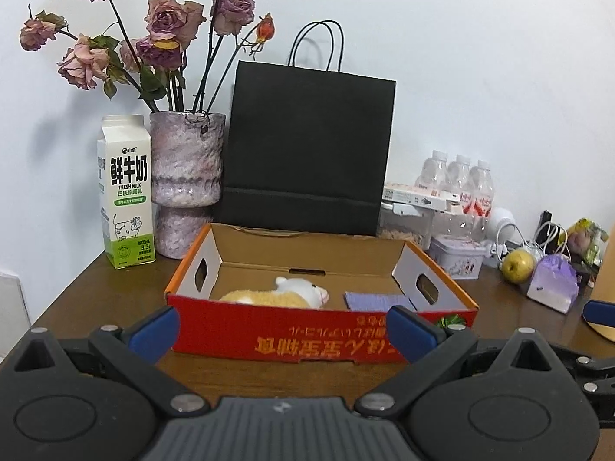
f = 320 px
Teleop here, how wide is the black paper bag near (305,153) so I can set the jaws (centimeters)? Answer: around 24.9 cm
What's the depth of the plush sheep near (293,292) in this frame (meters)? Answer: around 0.338 m
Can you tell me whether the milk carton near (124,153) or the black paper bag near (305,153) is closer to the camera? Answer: the milk carton
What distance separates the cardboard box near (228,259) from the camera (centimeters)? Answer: around 50.8 cm
